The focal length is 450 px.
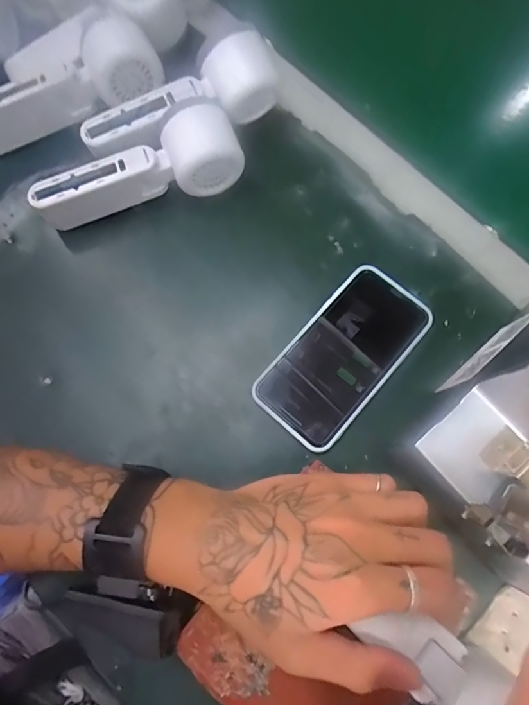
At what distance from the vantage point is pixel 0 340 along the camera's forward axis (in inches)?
14.72

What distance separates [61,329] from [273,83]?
0.889 ft

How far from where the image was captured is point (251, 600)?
0.229 meters

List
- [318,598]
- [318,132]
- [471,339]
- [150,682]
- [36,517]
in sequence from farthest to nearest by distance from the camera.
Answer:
[318,132]
[471,339]
[150,682]
[36,517]
[318,598]

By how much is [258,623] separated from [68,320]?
26.6 cm

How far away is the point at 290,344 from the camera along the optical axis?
346 mm

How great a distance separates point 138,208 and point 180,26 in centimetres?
16.5

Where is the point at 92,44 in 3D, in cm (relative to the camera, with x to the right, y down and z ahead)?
(-13.9, -25.0, 36.1)

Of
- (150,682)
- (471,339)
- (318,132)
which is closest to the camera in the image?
(150,682)

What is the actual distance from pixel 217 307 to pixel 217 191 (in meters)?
0.100

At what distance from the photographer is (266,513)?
251mm

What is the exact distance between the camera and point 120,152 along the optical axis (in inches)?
13.46

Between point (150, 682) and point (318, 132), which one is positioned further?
point (318, 132)

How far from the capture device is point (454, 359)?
356mm

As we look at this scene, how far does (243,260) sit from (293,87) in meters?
0.159

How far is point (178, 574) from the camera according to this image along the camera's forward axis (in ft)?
0.792

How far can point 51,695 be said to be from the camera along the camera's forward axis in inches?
15.09

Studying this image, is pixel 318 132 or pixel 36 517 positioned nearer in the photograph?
pixel 36 517

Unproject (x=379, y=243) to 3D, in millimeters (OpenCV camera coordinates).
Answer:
(97, -92, 377)

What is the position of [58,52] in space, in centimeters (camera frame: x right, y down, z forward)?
(-16.4, -23.9, 35.5)

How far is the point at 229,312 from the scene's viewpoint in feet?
1.175

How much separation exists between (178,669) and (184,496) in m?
0.124

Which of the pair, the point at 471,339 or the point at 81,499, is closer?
the point at 81,499
